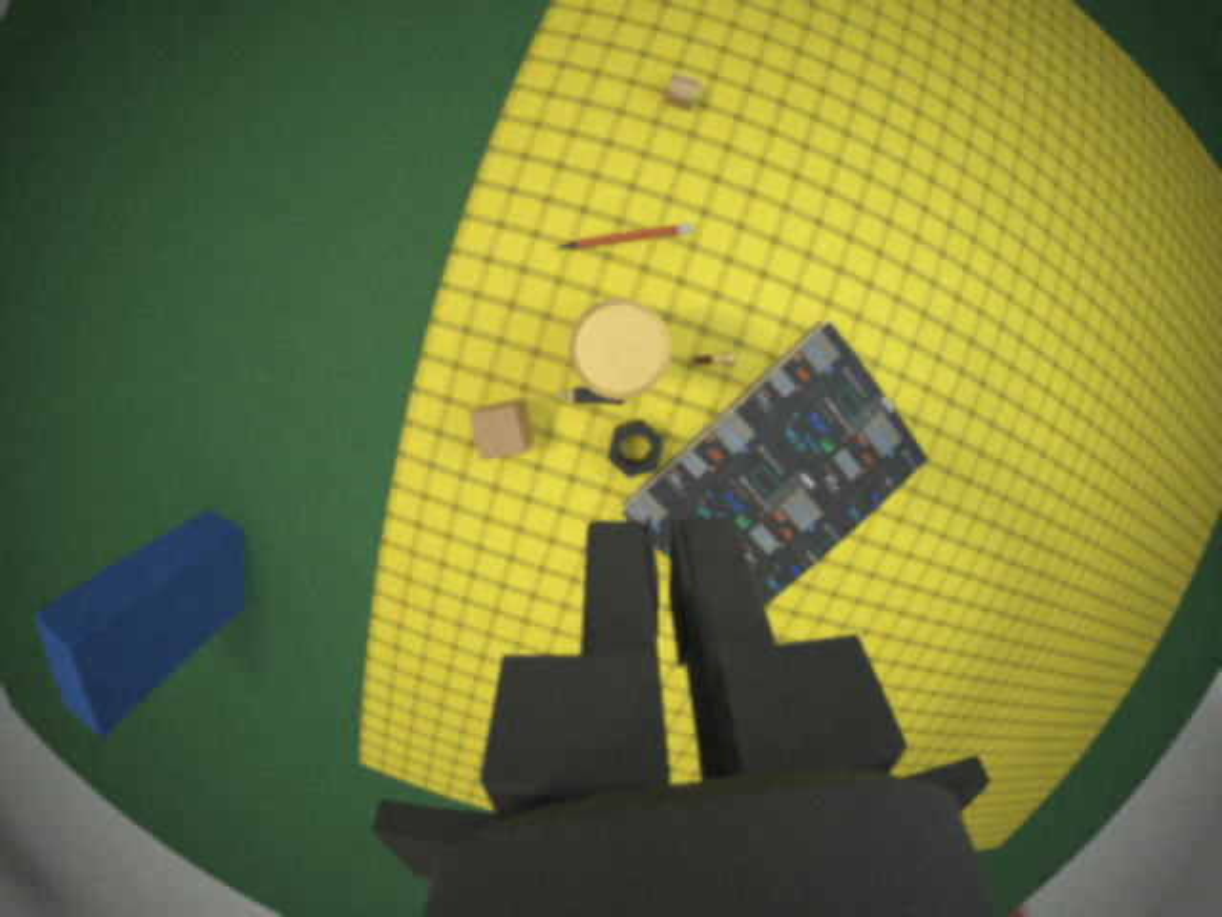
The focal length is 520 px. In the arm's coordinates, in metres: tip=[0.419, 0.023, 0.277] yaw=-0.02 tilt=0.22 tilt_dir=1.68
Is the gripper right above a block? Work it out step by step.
Block: pixel (682, 92)
Going straight down, the gripper lands at: (636, 390)
Offset right in the image: about 0.041 m
Offset up in the image: about 0.231 m
Image right, in the arm's axes = (cos(yaw), sin(yaw)) = (cos(-0.02), sin(-0.02)) = (1.000, -0.020)
Image up, in the arm's axes = (-sin(yaw), cos(yaw)) = (0.020, 1.000)
Move = offset right * image right + offset up * image up = 0.041 * (1.000, -0.020) + 0.231 * (0.020, 1.000) = (0.046, 0.230) m
Goal = tip + move = (0.419, 0.023) + (0.046, 0.230) = (0.465, 0.253) m
Distance to move = sqrt(0.046^2 + 0.230^2) = 0.235 m
Lined up (within 0.02 m)? 0.235 >= 0.02, so no
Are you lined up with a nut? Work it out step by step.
Nut: pixel (631, 463)
Going straight down, the gripper lands at: (636, 390)
Offset right in the image: about -0.006 m
Offset up in the image: about -0.055 m
Image right, in the arm's axes = (cos(yaw), sin(yaw)) = (cos(-0.02), sin(-0.02)) = (1.000, -0.020)
Image up, in the arm's axes = (-sin(yaw), cos(yaw)) = (0.020, 1.000)
Move = offset right * image right + offset up * image up = -0.006 * (1.000, -0.020) + (-0.055) * (0.020, 1.000) = (-0.007, -0.055) m
Goal = tip + move = (0.419, 0.023) + (-0.007, -0.055) = (0.412, -0.032) m
Distance to move = sqrt((-0.007)^2 + (-0.055)^2) = 0.055 m
Lined up (within 0.02 m)? 0.055 >= 0.02, so no
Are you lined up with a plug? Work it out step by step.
Plug: pixel (587, 396)
Going straight down, the gripper lands at: (636, 390)
Offset right in the image: about -0.037 m
Offset up in the image: about -0.002 m
Image right, in the arm's axes = (cos(yaw), sin(yaw)) = (cos(-0.02), sin(-0.02)) = (1.000, -0.020)
Image up, in the arm's axes = (-sin(yaw), cos(yaw)) = (0.020, 1.000)
Move = offset right * image right + offset up * image up = -0.037 * (1.000, -0.020) + (-0.002) * (0.020, 1.000) = (-0.037, -0.001) m
Goal = tip + move = (0.419, 0.023) + (-0.037, -0.001) = (0.382, 0.022) m
Distance to move = sqrt((-0.037)^2 + (-0.001)^2) = 0.037 m
Lined up (within 0.02 m)? 0.037 >= 0.02, so no
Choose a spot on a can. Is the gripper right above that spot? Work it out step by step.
Can: pixel (619, 348)
Going straight down, the gripper lands at: (636, 390)
Offset right in the image: about -0.011 m
Offset up in the image: about 0.040 m
Image right, in the arm's axes = (cos(yaw), sin(yaw)) = (cos(-0.02), sin(-0.02)) = (1.000, -0.020)
Image up, in the arm's axes = (-sin(yaw), cos(yaw)) = (0.020, 1.000)
Move = offset right * image right + offset up * image up = -0.011 * (1.000, -0.020) + 0.040 * (0.020, 1.000) = (-0.010, 0.040) m
Goal = tip + move = (0.419, 0.023) + (-0.010, 0.040) = (0.409, 0.063) m
Distance to move = sqrt((-0.010)^2 + 0.040^2) = 0.041 m
Lined up (within 0.02 m)? 0.041 >= 0.02, so no
